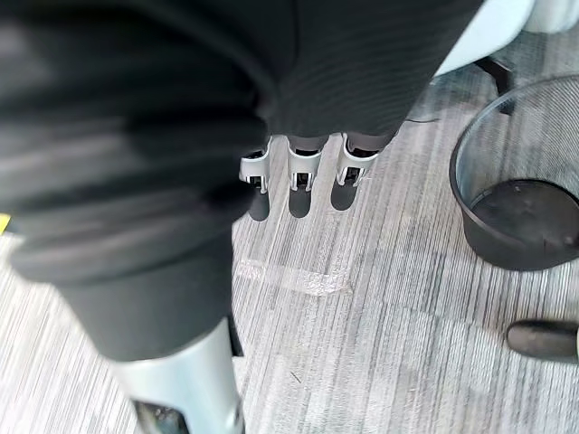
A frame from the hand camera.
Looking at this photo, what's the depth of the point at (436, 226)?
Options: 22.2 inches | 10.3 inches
22.2 inches

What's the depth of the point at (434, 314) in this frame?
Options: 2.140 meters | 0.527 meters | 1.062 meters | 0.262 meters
0.527 meters

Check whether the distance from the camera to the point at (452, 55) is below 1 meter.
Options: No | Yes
Yes

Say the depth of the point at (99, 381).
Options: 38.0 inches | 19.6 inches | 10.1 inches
38.0 inches

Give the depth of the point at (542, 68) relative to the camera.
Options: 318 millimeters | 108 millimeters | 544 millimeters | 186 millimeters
544 millimeters

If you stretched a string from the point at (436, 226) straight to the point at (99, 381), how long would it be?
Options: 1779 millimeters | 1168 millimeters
1168 millimeters

